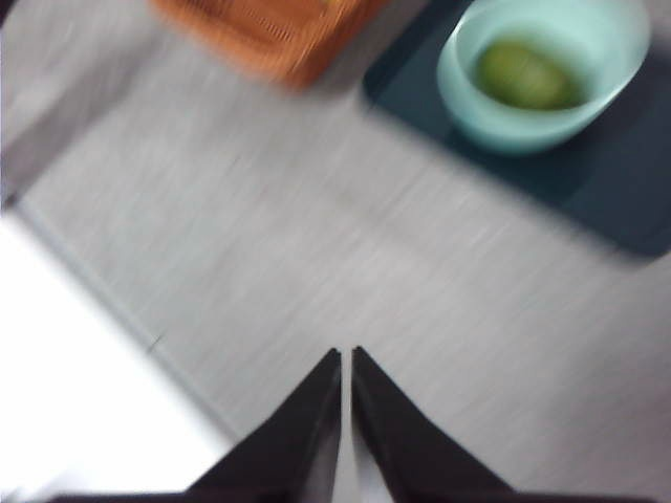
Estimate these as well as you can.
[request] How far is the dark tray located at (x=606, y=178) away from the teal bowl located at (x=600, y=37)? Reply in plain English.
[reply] The direct distance between the dark tray located at (x=606, y=178) and the teal bowl located at (x=600, y=37) works out to 3.8 inches.
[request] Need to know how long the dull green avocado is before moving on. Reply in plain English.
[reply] The span of the dull green avocado along its longest direction is 2.9 inches.
